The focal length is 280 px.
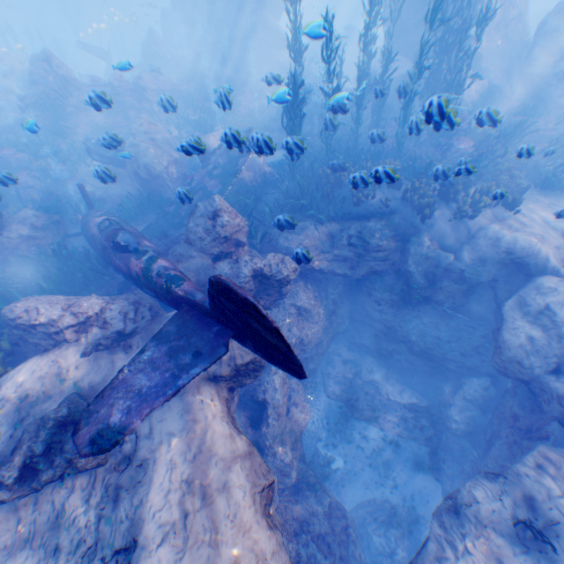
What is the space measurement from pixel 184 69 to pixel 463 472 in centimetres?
3380

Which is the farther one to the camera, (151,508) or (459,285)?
(459,285)

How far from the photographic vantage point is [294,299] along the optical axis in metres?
9.82

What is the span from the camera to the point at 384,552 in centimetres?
989

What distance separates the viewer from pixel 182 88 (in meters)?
19.2

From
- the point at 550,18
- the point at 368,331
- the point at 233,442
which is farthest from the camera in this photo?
the point at 550,18

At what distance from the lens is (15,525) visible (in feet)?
14.6

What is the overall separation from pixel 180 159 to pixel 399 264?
11.2 metres

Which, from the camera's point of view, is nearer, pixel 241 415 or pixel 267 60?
pixel 241 415

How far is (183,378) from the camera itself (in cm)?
420

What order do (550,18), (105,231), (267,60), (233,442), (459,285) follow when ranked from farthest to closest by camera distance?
(267,60) → (550,18) → (459,285) → (105,231) → (233,442)

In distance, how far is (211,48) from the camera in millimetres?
27766

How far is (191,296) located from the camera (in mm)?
5297

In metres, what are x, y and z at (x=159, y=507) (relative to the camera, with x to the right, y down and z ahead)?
(-1.78, 3.26, 4.08)

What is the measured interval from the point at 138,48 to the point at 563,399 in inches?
2774

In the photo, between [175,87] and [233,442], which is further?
[175,87]

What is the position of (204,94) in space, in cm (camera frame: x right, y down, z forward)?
(-543, -1320, 1988)

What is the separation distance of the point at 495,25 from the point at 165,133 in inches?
837

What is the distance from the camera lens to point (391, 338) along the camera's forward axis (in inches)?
467

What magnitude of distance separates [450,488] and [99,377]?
12062 mm

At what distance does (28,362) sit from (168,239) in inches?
196

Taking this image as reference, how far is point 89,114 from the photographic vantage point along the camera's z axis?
1784 cm

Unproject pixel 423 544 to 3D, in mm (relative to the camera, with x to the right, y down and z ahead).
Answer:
(2704, 5012, 5391)
